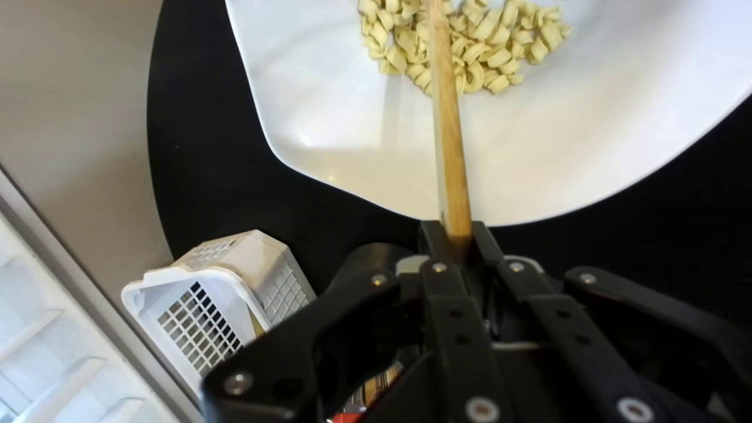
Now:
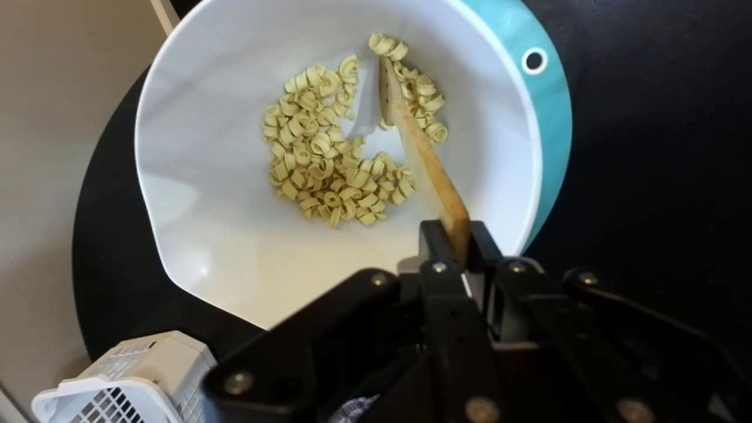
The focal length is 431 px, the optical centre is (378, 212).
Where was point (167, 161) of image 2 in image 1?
out of view
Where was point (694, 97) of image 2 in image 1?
out of view
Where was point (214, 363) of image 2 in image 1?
[296, 268]
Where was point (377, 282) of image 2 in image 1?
on the gripper
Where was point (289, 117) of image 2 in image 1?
out of view
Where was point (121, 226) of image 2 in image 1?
[199, 109]
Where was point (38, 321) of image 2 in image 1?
[123, 217]
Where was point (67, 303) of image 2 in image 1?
[150, 203]
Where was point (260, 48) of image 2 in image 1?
out of view
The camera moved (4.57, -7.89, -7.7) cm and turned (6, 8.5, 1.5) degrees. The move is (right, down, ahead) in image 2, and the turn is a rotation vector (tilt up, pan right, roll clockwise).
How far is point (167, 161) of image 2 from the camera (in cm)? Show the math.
Match in image 1: out of view, so can't triangulate
Depth by eye ~ 33.1 cm
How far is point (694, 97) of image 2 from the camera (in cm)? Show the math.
Match in image 1: out of view, so can't triangulate
Depth by eye ~ 38.3 cm
